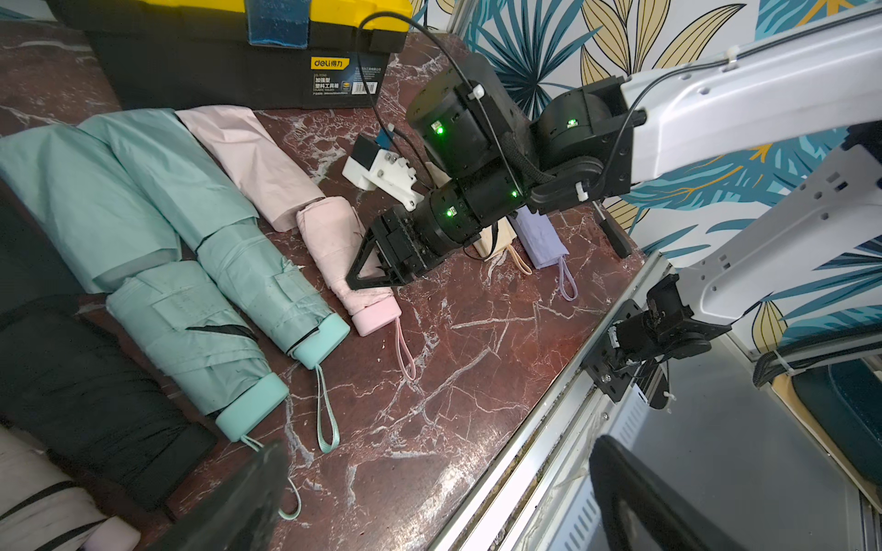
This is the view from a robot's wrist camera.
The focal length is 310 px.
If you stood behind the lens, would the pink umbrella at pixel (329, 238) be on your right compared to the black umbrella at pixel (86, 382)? Yes.
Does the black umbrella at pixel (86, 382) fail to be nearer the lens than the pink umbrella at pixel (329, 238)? No.
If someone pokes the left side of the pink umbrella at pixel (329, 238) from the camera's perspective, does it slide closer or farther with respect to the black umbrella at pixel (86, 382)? Farther.
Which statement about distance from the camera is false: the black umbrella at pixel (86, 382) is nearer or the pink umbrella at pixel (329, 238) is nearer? The pink umbrella is nearer.
